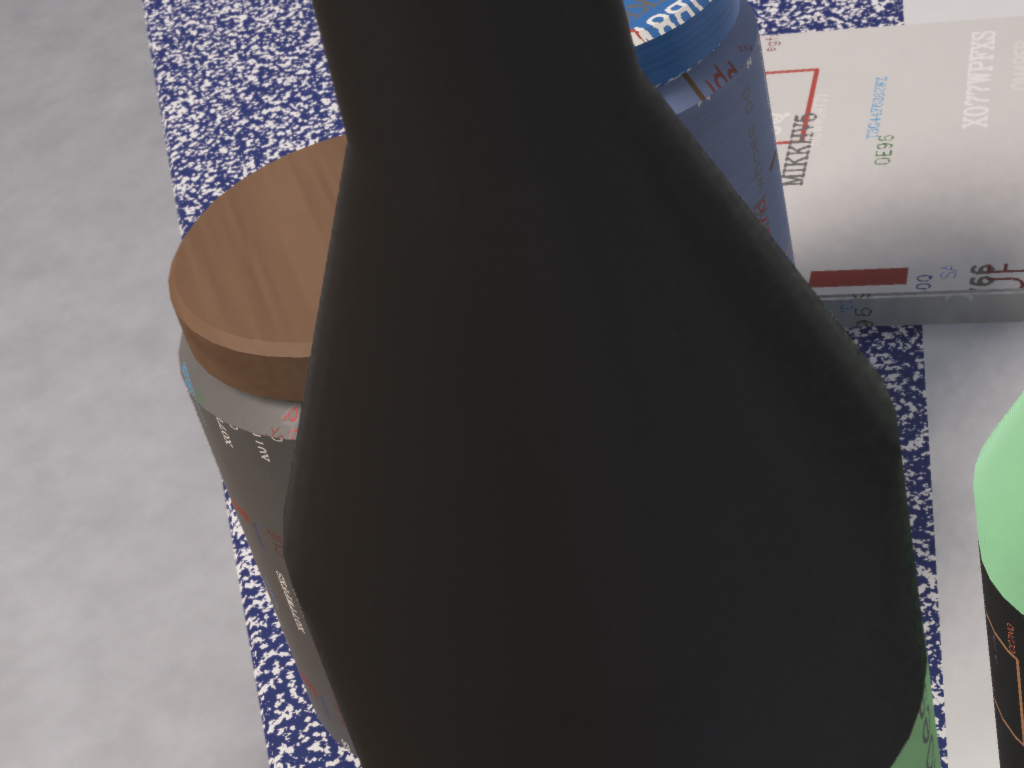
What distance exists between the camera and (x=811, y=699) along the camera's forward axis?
225 millimetres

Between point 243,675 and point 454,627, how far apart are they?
1249mm

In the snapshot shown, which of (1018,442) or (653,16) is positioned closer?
(1018,442)

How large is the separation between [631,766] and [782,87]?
1.488 feet

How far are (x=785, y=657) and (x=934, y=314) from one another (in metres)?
0.345

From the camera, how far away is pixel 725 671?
0.707 feet

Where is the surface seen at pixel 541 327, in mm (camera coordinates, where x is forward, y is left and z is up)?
(204, -3, 6)

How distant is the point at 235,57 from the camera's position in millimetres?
772

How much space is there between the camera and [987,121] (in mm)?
606

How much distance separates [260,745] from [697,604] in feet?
3.950

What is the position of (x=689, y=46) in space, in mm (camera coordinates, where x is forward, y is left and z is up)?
(439, -39, 74)

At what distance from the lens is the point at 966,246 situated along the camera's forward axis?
55.9 cm

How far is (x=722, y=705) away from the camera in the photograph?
0.218 m

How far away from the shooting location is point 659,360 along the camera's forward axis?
0.681 feet

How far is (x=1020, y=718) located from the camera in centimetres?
36.9

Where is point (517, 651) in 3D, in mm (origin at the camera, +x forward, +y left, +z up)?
(214, -1, -29)

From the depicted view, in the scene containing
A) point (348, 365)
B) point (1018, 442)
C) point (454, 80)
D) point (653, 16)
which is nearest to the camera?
point (454, 80)

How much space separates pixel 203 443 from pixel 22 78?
0.797m

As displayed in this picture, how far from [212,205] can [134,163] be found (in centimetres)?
168.4

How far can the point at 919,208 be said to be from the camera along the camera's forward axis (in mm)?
578

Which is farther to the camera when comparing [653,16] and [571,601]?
[653,16]

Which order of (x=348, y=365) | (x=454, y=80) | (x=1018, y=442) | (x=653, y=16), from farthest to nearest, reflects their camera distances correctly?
(x=653, y=16)
(x=1018, y=442)
(x=348, y=365)
(x=454, y=80)
